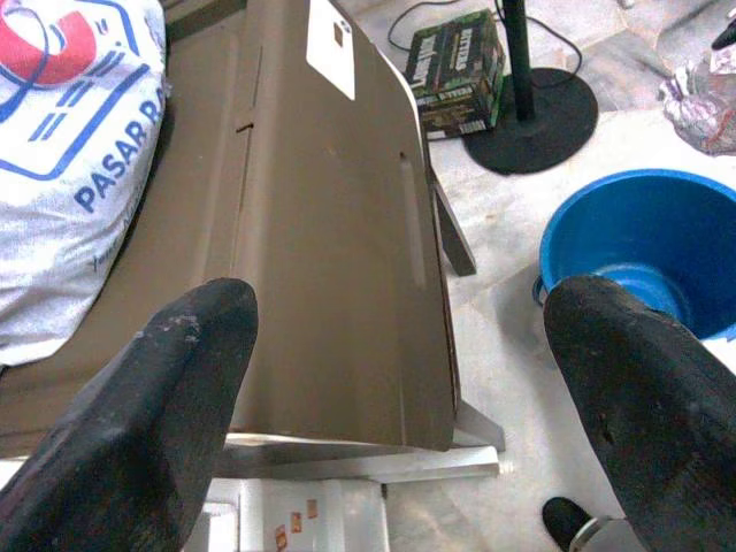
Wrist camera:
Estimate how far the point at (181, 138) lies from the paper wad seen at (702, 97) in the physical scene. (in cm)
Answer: approximately 101.8 cm
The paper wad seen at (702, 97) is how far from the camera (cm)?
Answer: approximately 91.4 cm
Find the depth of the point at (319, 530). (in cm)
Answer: approximately 56.9 cm
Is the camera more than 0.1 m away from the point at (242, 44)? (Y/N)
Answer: Y
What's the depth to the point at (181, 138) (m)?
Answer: approximately 0.320 m
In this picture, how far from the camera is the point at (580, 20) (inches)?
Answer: approximately 43.1 in
